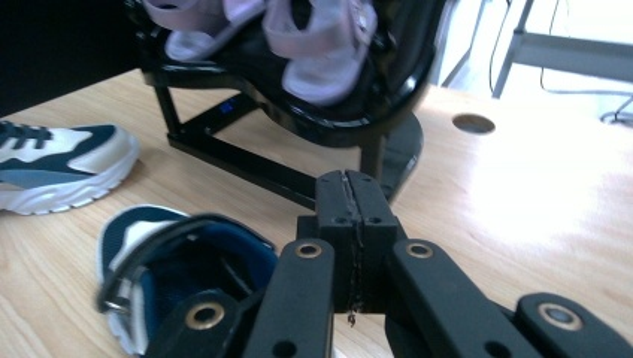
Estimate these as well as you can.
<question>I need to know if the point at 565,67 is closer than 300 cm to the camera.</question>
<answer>yes</answer>
